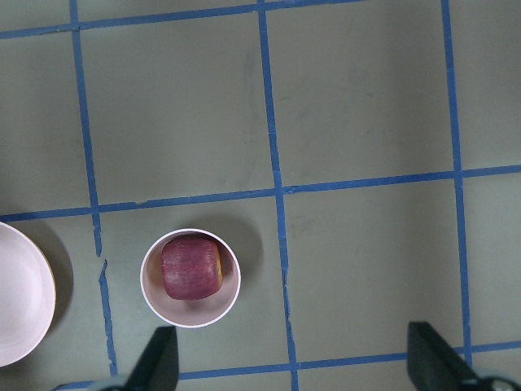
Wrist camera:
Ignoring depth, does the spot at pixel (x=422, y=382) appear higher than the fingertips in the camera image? no
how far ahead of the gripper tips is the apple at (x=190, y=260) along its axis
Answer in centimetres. 28.4
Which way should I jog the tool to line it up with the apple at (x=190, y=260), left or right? left
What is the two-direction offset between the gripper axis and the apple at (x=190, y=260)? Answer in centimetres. 9.9 left; 4.7 down
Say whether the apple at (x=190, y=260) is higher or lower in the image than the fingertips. higher
